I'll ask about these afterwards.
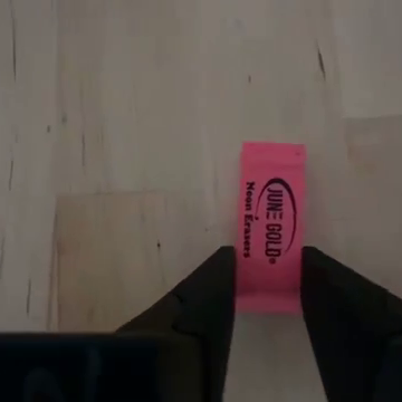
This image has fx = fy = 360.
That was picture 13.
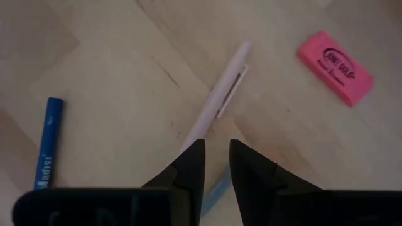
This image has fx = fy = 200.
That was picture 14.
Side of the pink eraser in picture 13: right.
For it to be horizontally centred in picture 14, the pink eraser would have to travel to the left.
